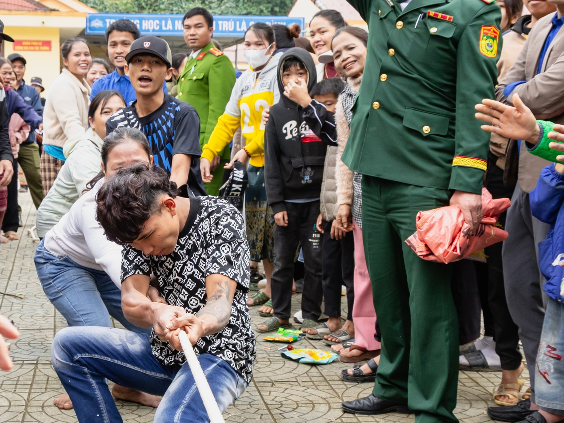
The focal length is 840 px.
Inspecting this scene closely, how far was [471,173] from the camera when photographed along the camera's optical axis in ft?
12.7

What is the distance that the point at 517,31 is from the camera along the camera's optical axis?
5561 millimetres

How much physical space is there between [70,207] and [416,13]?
2161mm

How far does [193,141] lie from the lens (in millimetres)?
4972

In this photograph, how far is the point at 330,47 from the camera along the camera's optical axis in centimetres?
626

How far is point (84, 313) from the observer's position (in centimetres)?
400

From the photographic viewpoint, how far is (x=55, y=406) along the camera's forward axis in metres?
4.34

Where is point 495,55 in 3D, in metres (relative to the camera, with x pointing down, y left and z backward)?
(-0.71, -0.96, -3.96)

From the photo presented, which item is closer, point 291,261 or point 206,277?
point 206,277

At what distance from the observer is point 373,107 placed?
4183mm

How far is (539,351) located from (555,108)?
3.72 feet

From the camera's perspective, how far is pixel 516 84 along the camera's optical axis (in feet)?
14.5

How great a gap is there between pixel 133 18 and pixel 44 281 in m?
25.6

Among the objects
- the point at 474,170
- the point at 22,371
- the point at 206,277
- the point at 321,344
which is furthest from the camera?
the point at 321,344

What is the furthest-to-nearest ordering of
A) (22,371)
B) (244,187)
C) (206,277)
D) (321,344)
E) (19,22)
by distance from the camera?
1. (19,22)
2. (244,187)
3. (321,344)
4. (22,371)
5. (206,277)

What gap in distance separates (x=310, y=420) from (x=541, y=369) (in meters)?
1.14

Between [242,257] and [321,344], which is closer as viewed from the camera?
[242,257]

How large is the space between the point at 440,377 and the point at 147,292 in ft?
5.02

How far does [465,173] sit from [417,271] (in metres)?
0.50

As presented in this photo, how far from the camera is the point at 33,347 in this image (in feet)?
18.0

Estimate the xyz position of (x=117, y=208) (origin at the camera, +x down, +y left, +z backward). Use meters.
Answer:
(-0.01, 0.57, -2.85)

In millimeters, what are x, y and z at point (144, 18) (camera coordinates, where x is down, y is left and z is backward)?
(-6549, 4679, -28286)

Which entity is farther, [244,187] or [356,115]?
[244,187]
